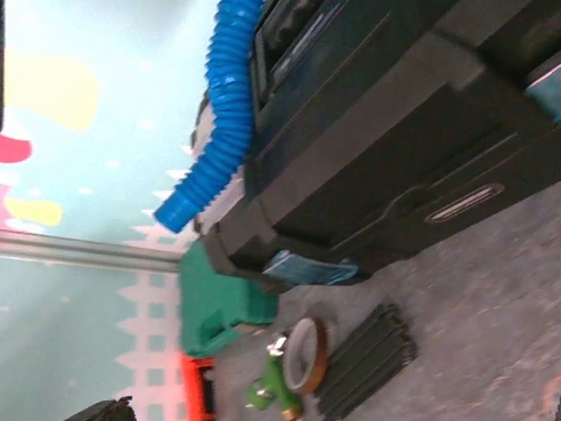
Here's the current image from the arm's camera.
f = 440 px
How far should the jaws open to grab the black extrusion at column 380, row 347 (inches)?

Around 2.4 inches, I'd say.

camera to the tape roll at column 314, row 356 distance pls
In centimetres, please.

48.4 centimetres or so.

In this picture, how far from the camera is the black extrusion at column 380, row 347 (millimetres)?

The depth is 429 millimetres.

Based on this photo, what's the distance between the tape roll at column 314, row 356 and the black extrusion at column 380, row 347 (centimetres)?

It's about 8.8 centimetres.

